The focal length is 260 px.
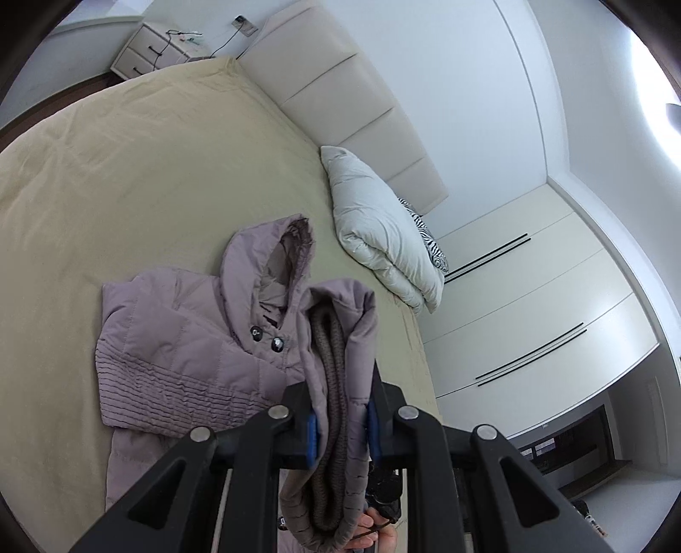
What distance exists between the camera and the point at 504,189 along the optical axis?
2174 millimetres

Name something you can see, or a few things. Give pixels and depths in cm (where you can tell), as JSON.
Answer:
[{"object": "folded white duvet", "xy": [383, 238], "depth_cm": 110.8}, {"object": "beige bed", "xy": [128, 170]}, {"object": "mauve quilted hooded coat", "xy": [179, 340], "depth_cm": 27.2}, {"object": "padded headboard", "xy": [353, 102], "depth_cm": 134.2}, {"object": "zebra-print pillow", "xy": [430, 243]}, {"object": "nightstand", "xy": [158, 51]}]

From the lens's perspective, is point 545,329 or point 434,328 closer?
point 545,329

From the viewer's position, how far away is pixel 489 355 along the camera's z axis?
182.3cm

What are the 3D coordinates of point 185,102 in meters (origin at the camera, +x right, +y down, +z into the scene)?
(-0.477, -0.577, 0.530)

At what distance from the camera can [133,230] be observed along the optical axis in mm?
307

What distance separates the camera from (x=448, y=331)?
214.7 centimetres

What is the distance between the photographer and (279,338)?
0.459 metres

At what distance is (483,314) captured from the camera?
6.624 feet

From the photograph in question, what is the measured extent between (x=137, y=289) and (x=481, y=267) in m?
2.551

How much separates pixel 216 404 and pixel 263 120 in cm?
121.4

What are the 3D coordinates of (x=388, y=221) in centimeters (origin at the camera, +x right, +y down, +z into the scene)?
(21.1, -31.3, 113.0)

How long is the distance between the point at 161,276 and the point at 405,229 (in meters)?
1.099

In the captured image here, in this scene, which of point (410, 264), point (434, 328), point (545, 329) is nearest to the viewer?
point (410, 264)

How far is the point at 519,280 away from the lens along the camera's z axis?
1928 millimetres

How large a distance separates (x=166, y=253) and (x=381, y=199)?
1032mm

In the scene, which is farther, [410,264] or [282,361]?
[410,264]

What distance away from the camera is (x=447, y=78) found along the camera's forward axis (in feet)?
4.293
